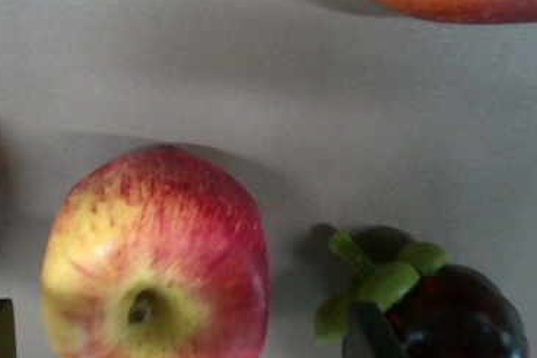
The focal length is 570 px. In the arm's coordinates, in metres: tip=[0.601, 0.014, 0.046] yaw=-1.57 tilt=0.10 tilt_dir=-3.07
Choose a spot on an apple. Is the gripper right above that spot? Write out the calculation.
Apple: pixel (156, 297)
Going straight down, the gripper lands at: (180, 332)
Error right in the picture: about -0.006 m
Error up in the picture: about 0.015 m
Picture right, in the arm's axes = (cos(yaw), sin(yaw)) = (cos(-1.57), sin(-1.57)) = (0.001, -1.000)
Picture up, in the arm's axes = (-sin(yaw), cos(yaw)) = (1.000, 0.001)
Move = error right * picture right + error up * picture up = -0.006 * (0.001, -1.000) + 0.015 * (1.000, 0.001) = (0.015, 0.006) m
Target = tip + move = (0.601, 0.014) + (0.015, 0.006) = (0.616, 0.020) m
Distance to move = sqrt(0.015^2 + 0.006^2) = 0.016 m
Lined up (within 0.02 m)? 0.016 < 0.02, so yes
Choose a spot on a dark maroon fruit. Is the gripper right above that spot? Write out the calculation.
Dark maroon fruit: pixel (445, 325)
Going straight down, the gripper lands at: (180, 332)
Error right in the picture: about 0.081 m
Error up in the picture: about -0.005 m
Picture right, in the arm's axes = (cos(yaw), sin(yaw)) = (cos(-1.57), sin(-1.57)) = (0.001, -1.000)
Picture up, in the arm's axes = (-sin(yaw), cos(yaw)) = (1.000, 0.001)
Move = error right * picture right + error up * picture up = 0.081 * (0.001, -1.000) + (-0.005) * (1.000, 0.001) = (-0.005, -0.081) m
Target = tip + move = (0.601, 0.014) + (-0.005, -0.081) = (0.596, -0.067) m
Distance to move = sqrt((-0.005)^2 + (-0.081)^2) = 0.081 m
Lined up (within 0.02 m)? 0.081 >= 0.02, so no
